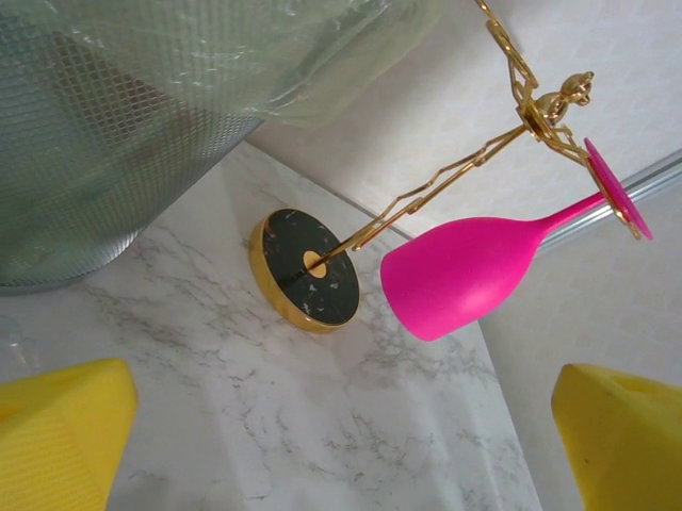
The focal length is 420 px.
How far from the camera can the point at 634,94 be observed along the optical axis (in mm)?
570

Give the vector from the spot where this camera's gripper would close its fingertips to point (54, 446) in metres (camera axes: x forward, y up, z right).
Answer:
(-0.023, -0.004, -0.051)

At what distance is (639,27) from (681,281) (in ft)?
1.328

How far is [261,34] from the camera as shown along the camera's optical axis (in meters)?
0.131

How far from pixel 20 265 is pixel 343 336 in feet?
1.075

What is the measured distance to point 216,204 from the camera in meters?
0.443

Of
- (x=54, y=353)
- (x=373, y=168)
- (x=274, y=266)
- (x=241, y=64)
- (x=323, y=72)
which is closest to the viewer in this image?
(x=241, y=64)

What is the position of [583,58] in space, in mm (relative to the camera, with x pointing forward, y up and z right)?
(511, 243, 302)

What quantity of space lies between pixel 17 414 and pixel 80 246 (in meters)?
0.200

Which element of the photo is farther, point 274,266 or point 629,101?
point 629,101

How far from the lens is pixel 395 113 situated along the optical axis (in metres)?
0.551

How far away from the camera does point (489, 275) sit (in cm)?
28.7

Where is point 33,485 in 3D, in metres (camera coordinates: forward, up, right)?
(0.068, -0.038, -0.050)

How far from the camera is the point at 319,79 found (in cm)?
16.8

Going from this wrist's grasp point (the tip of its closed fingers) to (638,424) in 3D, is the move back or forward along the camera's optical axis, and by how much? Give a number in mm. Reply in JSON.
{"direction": "back", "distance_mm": 26}

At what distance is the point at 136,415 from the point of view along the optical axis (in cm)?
28.3

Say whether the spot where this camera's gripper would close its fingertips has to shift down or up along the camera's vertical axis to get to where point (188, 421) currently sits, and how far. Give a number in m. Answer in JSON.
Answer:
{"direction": "down", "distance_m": 0.094}

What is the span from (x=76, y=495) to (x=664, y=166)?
88.7 cm

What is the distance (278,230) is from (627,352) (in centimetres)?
60.9

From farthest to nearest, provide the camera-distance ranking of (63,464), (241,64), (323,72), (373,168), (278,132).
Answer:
1. (373,168)
2. (278,132)
3. (323,72)
4. (241,64)
5. (63,464)

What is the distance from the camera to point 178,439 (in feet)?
0.969

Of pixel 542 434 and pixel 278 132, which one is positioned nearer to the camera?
pixel 278 132

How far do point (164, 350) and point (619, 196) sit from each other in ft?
1.069

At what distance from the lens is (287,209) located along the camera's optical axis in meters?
0.496

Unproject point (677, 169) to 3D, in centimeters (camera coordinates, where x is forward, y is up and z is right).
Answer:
(68.9, 14.0, 56.4)

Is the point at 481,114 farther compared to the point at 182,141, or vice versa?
the point at 481,114

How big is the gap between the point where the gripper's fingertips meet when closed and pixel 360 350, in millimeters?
416
